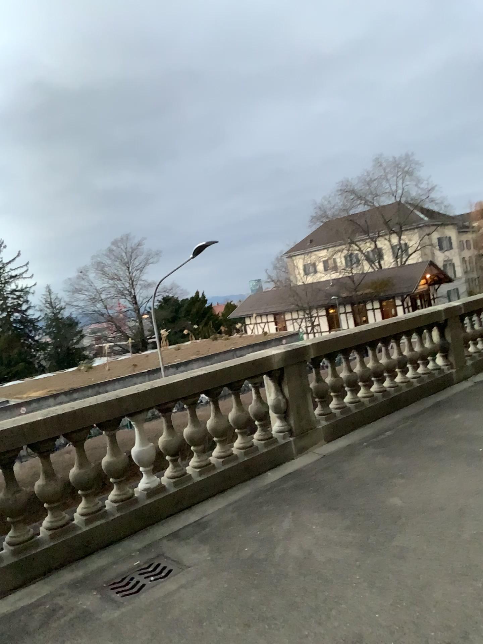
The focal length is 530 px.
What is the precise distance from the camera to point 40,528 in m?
3.71

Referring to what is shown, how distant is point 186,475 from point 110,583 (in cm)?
127

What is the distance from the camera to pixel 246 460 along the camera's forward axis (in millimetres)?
4941

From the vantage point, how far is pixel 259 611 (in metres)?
2.73

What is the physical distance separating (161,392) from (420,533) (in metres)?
2.19

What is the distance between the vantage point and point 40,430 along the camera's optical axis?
3.72 m

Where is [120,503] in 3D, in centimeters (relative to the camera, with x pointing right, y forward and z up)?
(-92, 410, -145)

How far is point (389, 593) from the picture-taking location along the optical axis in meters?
2.65

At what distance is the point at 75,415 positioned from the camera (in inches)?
154

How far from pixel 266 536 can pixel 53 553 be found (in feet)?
4.86

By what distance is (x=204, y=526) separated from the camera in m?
4.02

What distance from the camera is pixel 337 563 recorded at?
10.00ft

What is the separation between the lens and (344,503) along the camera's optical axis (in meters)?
3.89

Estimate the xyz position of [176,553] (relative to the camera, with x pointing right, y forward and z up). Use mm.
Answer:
(-439, 3639, -1629)

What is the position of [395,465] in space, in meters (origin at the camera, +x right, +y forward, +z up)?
(1.30, 4.47, -1.26)

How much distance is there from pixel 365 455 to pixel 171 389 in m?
1.90
